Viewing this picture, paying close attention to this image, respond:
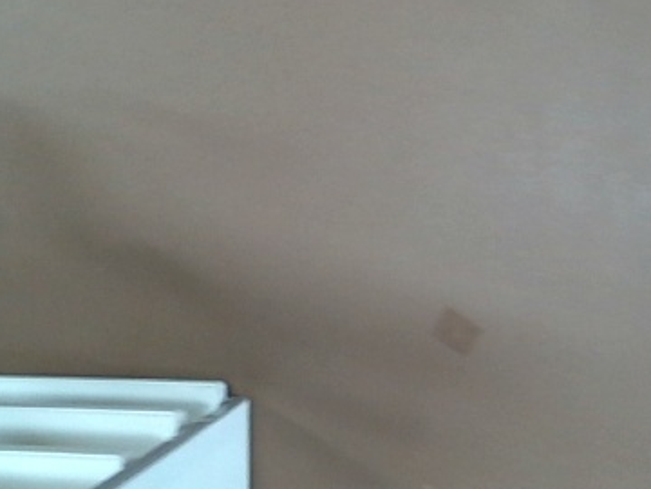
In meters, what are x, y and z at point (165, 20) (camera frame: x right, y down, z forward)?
(-0.117, -0.165, 0.529)

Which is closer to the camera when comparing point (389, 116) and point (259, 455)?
point (389, 116)

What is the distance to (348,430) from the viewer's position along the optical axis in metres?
0.511

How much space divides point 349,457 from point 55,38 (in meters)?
0.387

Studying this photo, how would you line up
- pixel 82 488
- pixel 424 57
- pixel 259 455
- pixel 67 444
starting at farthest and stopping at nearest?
pixel 259 455 → pixel 424 57 → pixel 67 444 → pixel 82 488

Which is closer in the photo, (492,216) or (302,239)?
(492,216)

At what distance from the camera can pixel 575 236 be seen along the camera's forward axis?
46.7 centimetres

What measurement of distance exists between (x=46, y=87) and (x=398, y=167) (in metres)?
0.280

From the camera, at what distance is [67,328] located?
0.559 meters

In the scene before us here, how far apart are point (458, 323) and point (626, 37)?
224mm

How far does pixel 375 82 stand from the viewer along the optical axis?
0.495 metres

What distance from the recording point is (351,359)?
50.8 cm

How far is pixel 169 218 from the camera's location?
535 mm

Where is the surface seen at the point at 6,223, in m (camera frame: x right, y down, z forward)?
(-0.250, -0.016, 0.566)

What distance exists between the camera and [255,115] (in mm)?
516

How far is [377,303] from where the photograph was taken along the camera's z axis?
0.502m

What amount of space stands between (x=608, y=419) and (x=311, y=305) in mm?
223

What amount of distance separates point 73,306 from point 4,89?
0.581 ft

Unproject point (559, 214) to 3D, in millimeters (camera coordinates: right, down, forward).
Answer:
(160, -20, 470)

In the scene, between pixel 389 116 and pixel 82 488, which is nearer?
pixel 82 488

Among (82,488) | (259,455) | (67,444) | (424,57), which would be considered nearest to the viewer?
(82,488)

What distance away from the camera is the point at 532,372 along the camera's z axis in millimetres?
478

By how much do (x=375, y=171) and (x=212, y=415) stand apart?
0.203 metres
